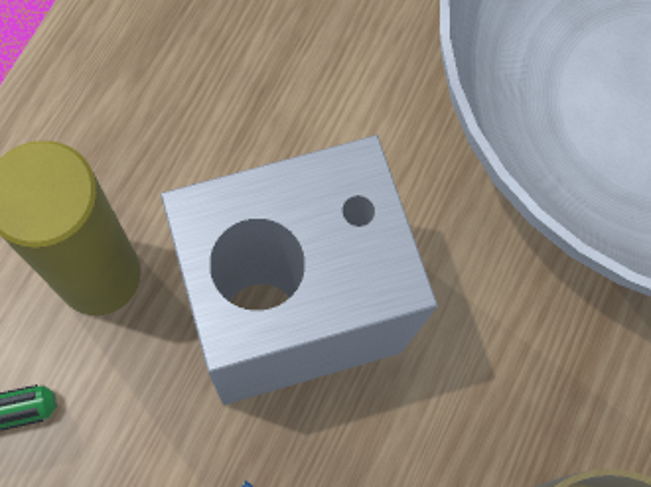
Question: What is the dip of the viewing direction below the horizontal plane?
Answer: 73 deg

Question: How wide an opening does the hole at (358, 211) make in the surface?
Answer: 0.9cm

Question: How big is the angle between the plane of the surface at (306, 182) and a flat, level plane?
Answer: 0 deg

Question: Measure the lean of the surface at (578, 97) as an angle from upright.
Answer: 90 deg

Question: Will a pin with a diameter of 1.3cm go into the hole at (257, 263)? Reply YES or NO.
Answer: YES

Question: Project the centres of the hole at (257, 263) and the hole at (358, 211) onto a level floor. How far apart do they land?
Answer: 3.2cm

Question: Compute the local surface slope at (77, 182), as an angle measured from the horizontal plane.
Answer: 1 deg

